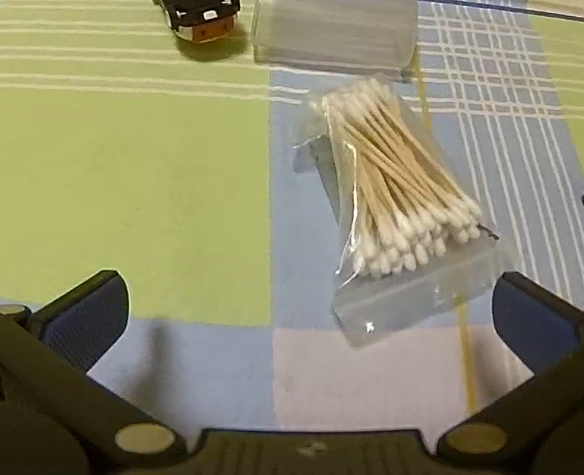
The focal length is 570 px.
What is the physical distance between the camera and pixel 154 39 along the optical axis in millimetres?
245

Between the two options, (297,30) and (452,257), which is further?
(297,30)

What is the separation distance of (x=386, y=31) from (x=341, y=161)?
0.079 metres

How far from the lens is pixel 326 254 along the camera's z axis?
8.38 inches

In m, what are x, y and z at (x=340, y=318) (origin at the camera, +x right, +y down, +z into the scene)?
(0.017, 0.029, 0.202)

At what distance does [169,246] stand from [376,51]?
129 mm

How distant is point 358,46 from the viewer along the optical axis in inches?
9.68

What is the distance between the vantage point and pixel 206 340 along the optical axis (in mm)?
194

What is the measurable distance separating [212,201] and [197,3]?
8.8 centimetres

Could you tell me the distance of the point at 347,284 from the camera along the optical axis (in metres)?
0.207

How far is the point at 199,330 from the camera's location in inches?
7.69

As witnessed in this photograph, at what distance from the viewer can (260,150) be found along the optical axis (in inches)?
8.96

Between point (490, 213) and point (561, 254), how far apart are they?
0.120ft

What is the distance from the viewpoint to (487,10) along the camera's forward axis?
27.6 cm

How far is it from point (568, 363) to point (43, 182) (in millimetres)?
198

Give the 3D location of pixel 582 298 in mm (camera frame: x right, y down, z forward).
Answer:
(119, 29, 213)

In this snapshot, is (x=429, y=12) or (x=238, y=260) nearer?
(x=238, y=260)

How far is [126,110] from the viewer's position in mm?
229

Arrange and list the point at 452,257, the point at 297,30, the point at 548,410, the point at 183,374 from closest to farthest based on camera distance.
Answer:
1. the point at 548,410
2. the point at 183,374
3. the point at 452,257
4. the point at 297,30

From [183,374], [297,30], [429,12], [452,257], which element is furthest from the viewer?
[429,12]

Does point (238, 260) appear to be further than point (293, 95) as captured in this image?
No

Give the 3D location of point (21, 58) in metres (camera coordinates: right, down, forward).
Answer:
(-0.127, -0.079, 0.233)

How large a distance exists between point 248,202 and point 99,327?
10.1 cm
